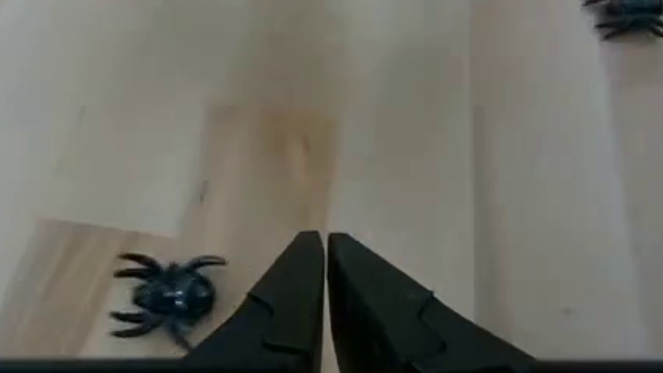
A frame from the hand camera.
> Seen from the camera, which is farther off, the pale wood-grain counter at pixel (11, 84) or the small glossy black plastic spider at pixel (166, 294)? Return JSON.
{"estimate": "pale wood-grain counter"}
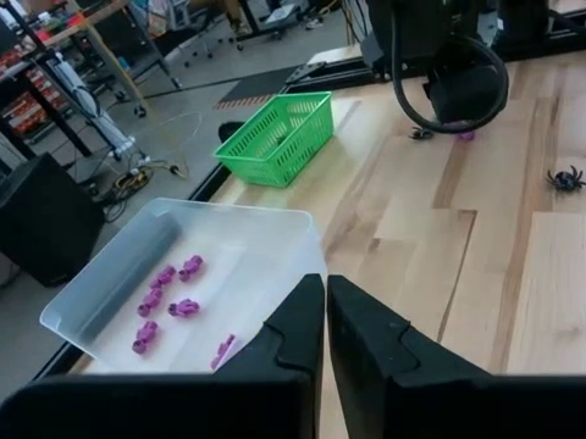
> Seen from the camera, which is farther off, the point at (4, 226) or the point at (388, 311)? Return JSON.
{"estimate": "point at (4, 226)"}
